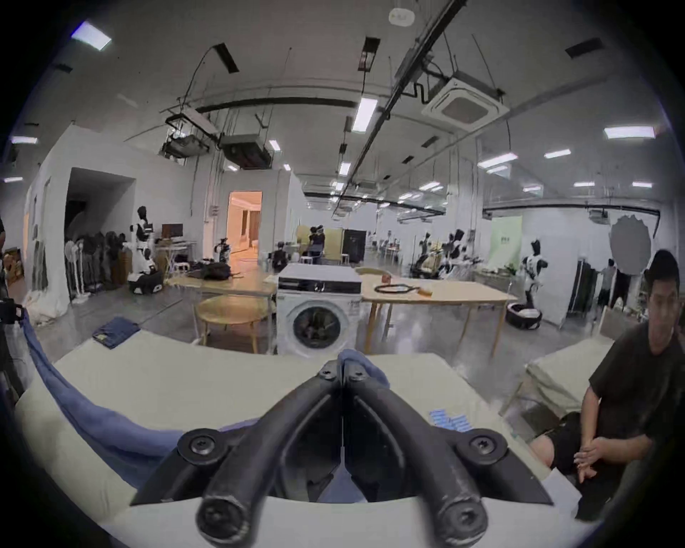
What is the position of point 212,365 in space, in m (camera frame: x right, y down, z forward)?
(-0.566, 0.399, 0.711)

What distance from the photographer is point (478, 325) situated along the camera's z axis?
2803 mm

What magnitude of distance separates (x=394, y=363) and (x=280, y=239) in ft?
18.765

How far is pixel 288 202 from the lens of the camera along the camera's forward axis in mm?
5838

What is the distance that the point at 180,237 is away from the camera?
14.249 feet

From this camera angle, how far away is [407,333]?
2643mm

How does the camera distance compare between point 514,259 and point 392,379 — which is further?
point 514,259

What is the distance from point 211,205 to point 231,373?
6.158 m

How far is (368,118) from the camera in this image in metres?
3.033

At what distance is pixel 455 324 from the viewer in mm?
2891

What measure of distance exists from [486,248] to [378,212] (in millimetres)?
4260

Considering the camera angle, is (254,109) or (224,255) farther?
(254,109)

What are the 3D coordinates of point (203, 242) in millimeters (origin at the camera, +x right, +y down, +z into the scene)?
(-4055, -925, 4972)

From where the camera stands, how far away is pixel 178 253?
3925 mm

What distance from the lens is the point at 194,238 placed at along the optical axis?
4.865 meters

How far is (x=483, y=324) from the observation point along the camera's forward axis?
2.819 m

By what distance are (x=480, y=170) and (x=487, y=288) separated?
5.695 meters

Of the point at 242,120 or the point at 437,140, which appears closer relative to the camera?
the point at 242,120

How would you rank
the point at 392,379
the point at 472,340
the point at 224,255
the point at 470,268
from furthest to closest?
the point at 470,268 > the point at 224,255 > the point at 472,340 > the point at 392,379

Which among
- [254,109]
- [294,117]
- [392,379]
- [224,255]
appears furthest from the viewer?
[294,117]

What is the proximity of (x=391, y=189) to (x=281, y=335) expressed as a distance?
8491mm

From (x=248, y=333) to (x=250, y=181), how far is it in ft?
17.438
